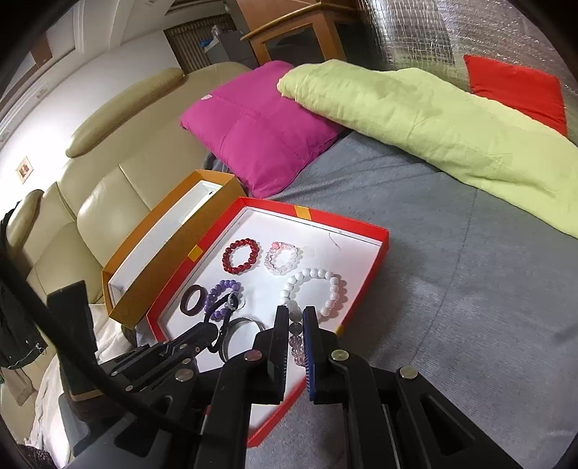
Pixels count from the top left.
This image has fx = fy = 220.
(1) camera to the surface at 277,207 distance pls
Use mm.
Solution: The surface at 277,207 appears at a camera distance of 322 millimetres.
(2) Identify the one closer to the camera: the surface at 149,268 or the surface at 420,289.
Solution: Of the surface at 149,268 and the surface at 420,289, the one in front from the camera's view is the surface at 420,289.
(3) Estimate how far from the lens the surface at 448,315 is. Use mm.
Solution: The surface at 448,315 is at a depth of 174 millimetres.
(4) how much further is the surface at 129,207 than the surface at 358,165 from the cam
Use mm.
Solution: The front-to-back separation from the surface at 358,165 back to the surface at 129,207 is 87 millimetres.
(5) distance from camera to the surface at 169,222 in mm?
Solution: The z-distance from the camera to the surface at 169,222 is 443 millimetres.
